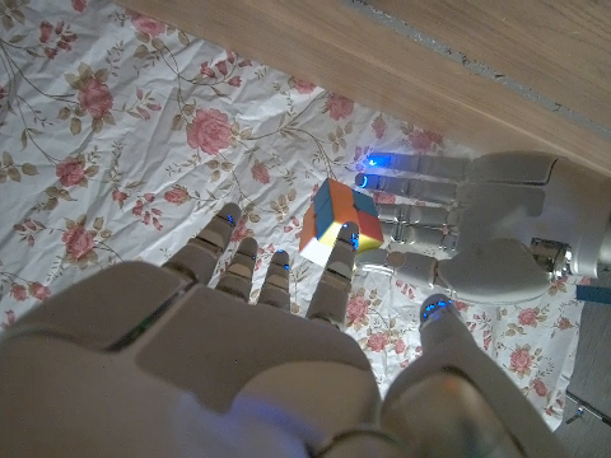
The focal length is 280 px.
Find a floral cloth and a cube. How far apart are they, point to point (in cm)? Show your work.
Floral cloth: at (85, 125), depth ≈ 49.7 cm
Cube: at (340, 205), depth ≈ 22.7 cm
Difference across the image ≈ 43.9 cm
Depth difference = 49.7 − 22.7 = 27.0 cm
Straight-line distance = √(difference across the image² + depth difference²) = √(43.9² + 27.0²) = 51.5 cm
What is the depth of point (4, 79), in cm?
46.3
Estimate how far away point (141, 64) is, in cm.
50.0
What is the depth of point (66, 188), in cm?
50.8
